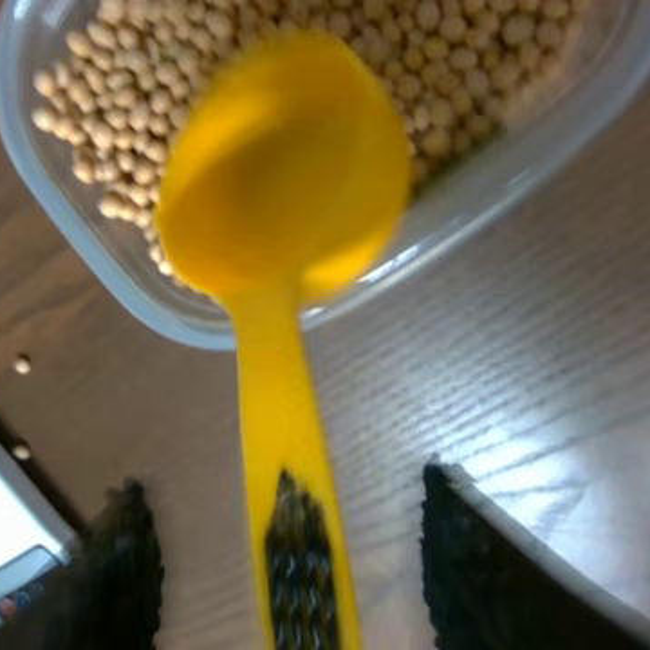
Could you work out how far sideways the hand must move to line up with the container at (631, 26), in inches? 2.9 inches to the right to line up with the container at (631, 26).
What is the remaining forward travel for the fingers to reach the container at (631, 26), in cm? About 6.3 centimetres along the axis.
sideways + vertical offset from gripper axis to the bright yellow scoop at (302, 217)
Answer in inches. In the gripper frame, pointing the fingers straight at the bright yellow scoop at (302, 217) calls for a shift of 0.2 inches to the right and 1.7 inches up.
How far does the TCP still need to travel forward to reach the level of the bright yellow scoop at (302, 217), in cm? I'd say 3.6 centimetres.
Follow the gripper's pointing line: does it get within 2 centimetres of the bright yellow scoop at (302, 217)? nope
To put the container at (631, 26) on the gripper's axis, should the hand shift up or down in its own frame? To aim directly at the container at (631, 26), the end effector must shift, in its own frame, up.
